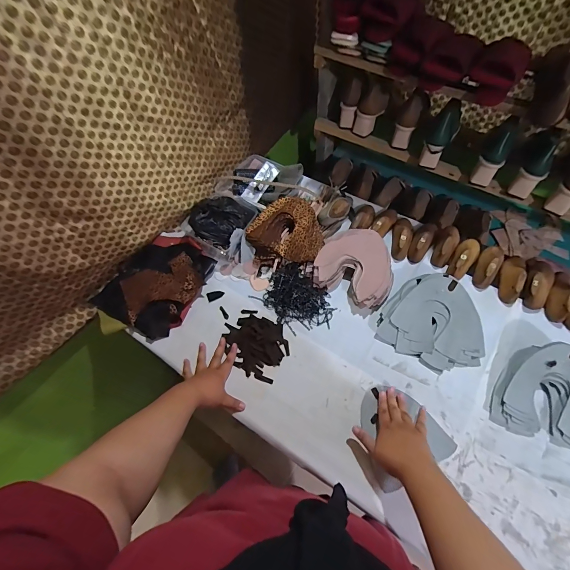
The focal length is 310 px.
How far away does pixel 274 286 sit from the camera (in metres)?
0.777

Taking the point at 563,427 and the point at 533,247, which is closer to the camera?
the point at 563,427

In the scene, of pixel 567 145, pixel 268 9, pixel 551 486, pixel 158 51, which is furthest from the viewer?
pixel 567 145

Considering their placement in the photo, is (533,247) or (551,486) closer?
(551,486)

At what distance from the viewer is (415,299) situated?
0.708m

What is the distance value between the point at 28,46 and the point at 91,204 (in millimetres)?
276

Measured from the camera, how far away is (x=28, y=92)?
495 millimetres

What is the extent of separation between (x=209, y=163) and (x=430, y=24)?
62.4 centimetres

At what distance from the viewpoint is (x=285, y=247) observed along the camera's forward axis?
2.535ft

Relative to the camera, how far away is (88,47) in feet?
1.749

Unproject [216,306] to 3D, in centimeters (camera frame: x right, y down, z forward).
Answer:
(-17.2, 5.3, 76.4)

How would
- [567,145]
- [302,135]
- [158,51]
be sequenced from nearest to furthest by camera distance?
1. [158,51]
2. [567,145]
3. [302,135]

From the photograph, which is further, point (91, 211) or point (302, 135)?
point (302, 135)

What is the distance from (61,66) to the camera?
515 mm

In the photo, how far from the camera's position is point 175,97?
0.708m

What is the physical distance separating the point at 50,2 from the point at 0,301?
0.544 metres

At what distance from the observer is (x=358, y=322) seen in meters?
0.728

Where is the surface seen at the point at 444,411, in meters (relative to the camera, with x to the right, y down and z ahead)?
(0.320, 0.255, 0.615)

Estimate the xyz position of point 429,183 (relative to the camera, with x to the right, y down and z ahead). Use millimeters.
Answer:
(550, -388, 1166)

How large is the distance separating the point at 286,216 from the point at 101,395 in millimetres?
838

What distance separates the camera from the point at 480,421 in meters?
0.605

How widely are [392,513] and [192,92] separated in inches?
38.42

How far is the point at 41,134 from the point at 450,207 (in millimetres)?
1006
